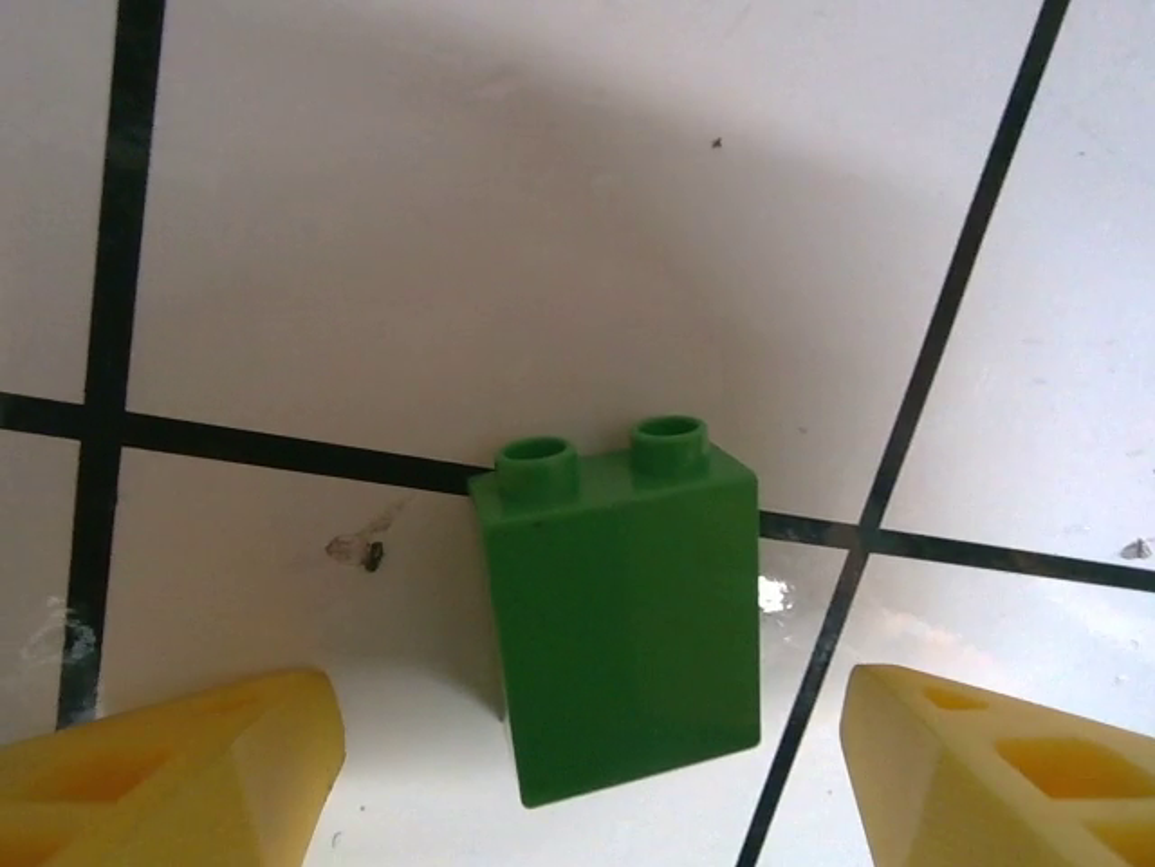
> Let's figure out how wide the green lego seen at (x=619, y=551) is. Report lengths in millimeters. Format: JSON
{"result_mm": 31}
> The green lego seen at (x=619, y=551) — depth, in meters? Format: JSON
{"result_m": 0.080}
